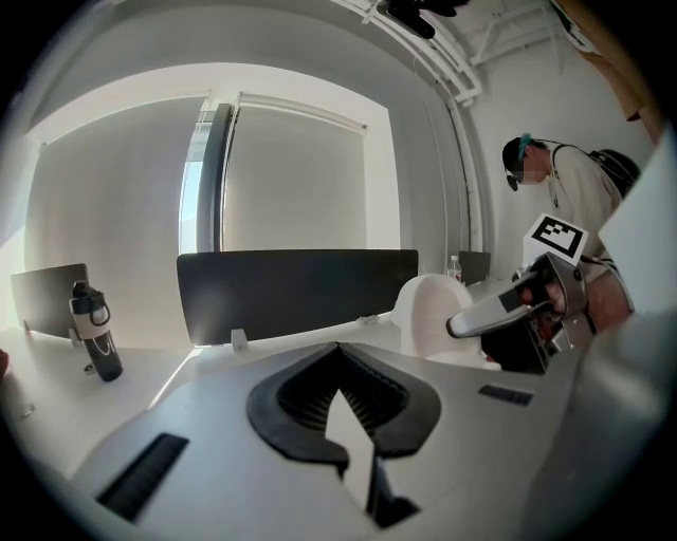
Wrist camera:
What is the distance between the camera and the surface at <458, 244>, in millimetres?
1011 millimetres
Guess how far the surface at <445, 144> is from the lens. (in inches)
36.1 inches
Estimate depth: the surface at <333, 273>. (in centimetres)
44.7 centimetres
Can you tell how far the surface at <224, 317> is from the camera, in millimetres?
329 millimetres
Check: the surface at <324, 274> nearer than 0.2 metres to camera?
no
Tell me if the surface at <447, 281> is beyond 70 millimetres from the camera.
yes
